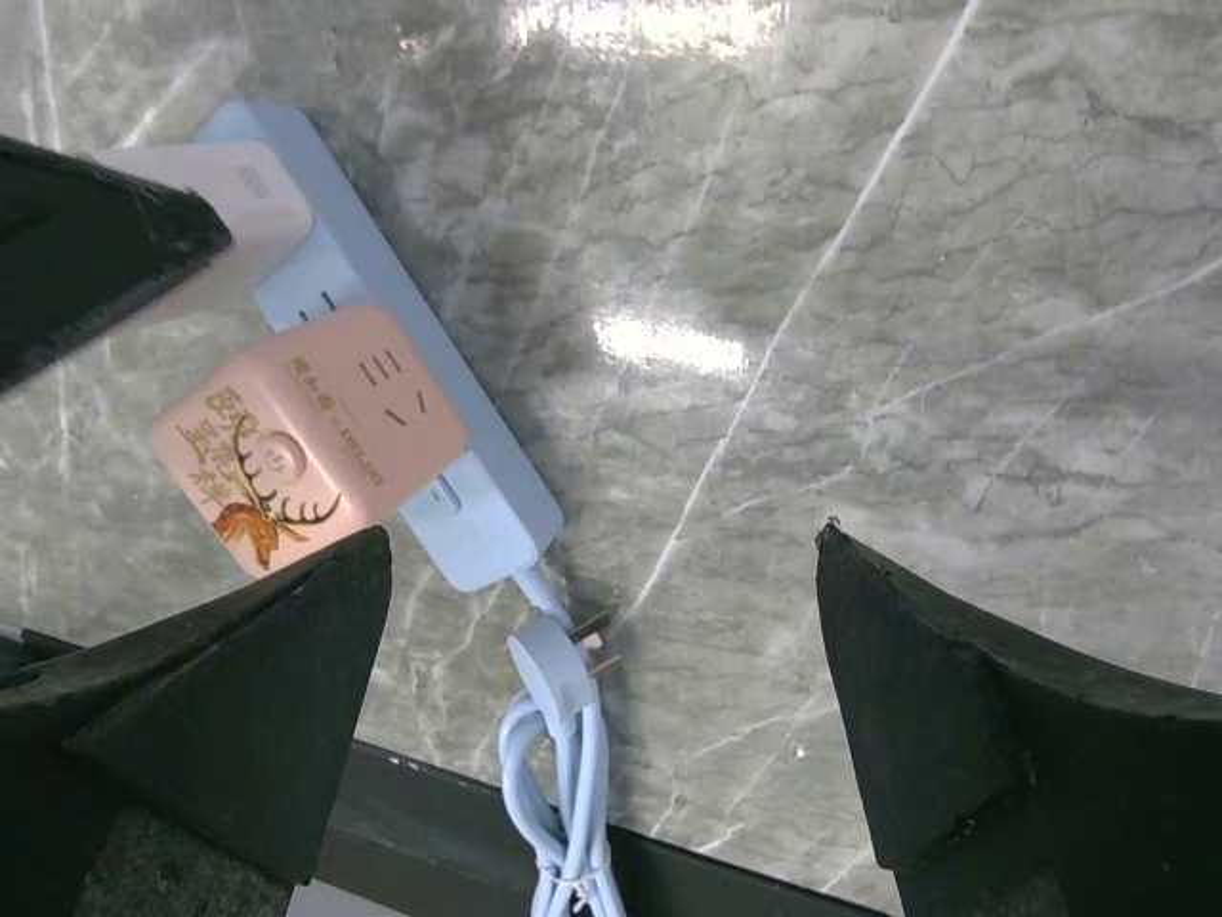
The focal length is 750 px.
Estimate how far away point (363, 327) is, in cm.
21.4
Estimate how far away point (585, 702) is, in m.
0.28
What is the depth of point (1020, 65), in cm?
17.9
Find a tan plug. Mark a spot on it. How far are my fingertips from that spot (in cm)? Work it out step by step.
Where the fingertips would meet: pixel (598, 548), depth ≈ 14.9 cm
Tan plug: pixel (325, 425), depth ≈ 19.2 cm
Forward = object depth - fingertip depth = 19.2 - 14.9 = 4.3 cm
Right of the fingertips ≈ -7.2 cm
Down from the fingertips ≈ -2.6 cm
Total distance = √(forward² + right² + down²) = √(4.3² + (-7.2)² + (-2.6)²) = 8.8 cm
